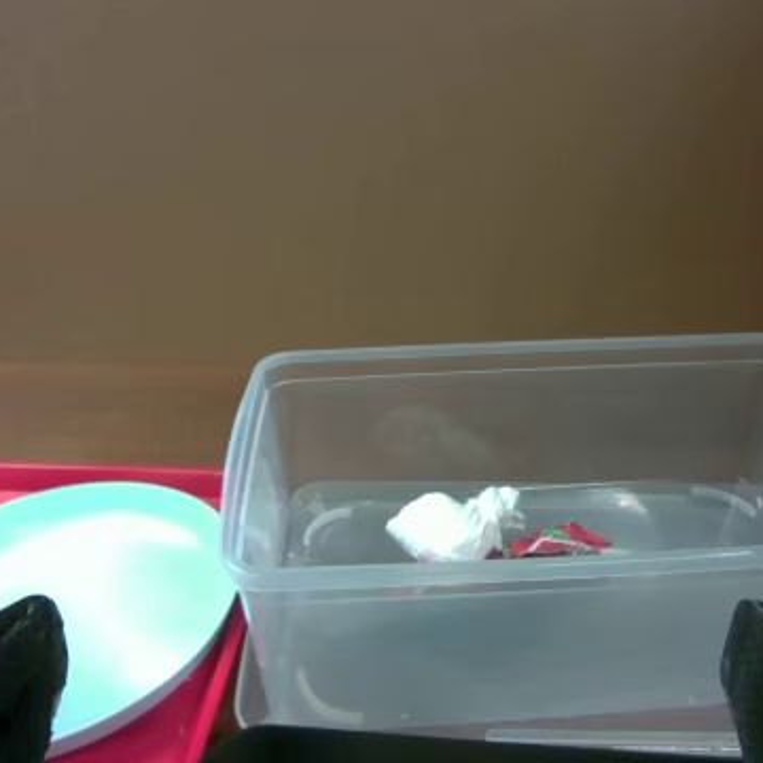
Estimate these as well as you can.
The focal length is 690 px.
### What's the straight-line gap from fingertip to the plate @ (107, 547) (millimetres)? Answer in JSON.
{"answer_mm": 339}

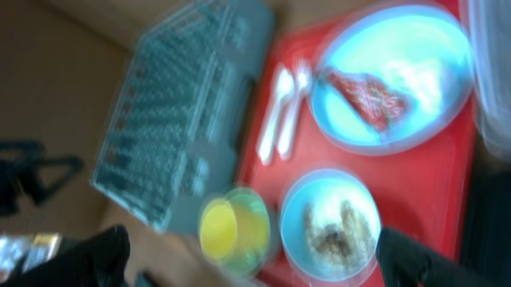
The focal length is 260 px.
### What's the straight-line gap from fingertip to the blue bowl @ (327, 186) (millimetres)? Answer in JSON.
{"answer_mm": 250}

